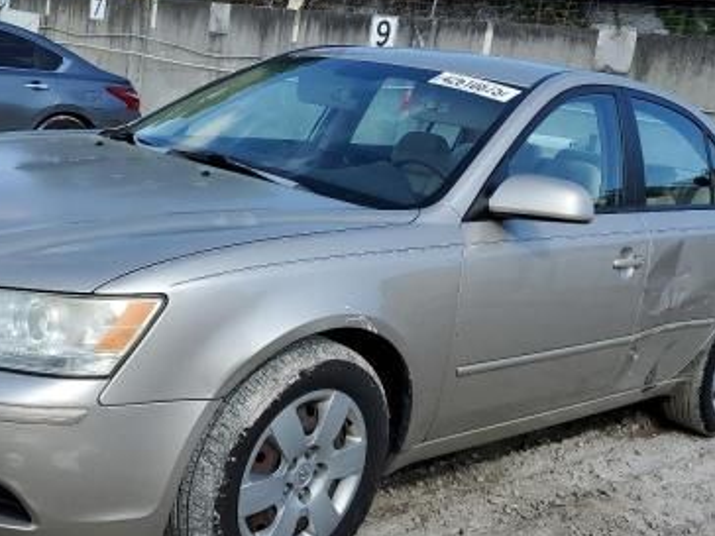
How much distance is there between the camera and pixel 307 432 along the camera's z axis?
3.04 meters

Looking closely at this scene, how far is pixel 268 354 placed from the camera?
2840 mm

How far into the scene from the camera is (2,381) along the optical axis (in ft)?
8.26

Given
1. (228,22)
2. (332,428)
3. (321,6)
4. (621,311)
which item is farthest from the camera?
(321,6)

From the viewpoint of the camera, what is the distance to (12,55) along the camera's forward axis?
30.3 ft

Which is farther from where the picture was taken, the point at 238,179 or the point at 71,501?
the point at 238,179

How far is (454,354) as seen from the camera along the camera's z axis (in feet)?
11.3

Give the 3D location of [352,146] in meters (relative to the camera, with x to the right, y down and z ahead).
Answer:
(-0.02, -0.42, 3.77)

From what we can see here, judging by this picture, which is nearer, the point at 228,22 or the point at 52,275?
the point at 52,275

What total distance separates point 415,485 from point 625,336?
969mm

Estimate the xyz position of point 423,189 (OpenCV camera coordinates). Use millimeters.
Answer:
(208, -250, 3534)

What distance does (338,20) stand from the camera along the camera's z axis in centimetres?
1344

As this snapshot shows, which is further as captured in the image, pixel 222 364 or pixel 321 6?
pixel 321 6

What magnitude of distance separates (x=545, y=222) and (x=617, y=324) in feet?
2.11

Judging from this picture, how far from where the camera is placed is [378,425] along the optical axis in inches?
127

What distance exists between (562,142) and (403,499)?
139cm

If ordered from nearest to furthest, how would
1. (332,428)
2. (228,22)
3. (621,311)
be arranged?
(332,428), (621,311), (228,22)

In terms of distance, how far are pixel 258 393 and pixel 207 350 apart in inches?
8.0

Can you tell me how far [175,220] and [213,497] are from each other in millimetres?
744

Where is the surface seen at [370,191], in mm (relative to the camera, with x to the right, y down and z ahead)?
(39, -244, 3521)

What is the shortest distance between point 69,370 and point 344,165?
4.63 ft

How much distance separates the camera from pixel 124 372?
259cm

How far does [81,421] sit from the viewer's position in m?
2.54
